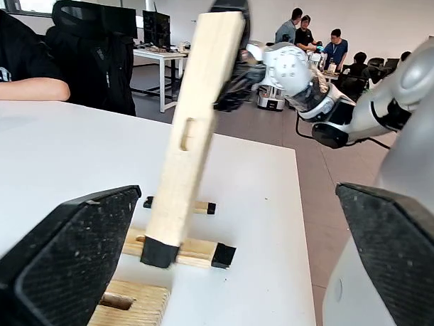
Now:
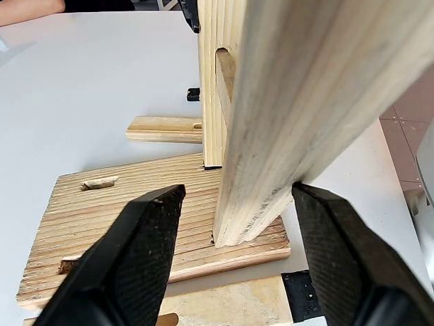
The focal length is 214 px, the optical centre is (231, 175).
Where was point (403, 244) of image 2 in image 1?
out of view
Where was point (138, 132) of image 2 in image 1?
hidden
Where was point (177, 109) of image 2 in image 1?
hidden
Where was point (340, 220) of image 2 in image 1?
on the gripper
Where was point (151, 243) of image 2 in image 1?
on the gripper
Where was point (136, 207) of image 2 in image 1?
on the gripper
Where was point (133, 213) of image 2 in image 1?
on the gripper
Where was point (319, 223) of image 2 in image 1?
on the gripper
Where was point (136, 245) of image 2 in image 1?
on the gripper
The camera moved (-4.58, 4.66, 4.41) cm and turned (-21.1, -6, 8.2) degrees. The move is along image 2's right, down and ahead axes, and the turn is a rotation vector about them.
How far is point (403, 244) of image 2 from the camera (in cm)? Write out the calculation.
Match in image 1: out of view, so can't triangulate
Estimated depth ≈ 22.4 cm
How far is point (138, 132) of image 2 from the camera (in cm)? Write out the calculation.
Match in image 1: hidden, so can't triangulate
Estimated depth ≈ 29.1 cm
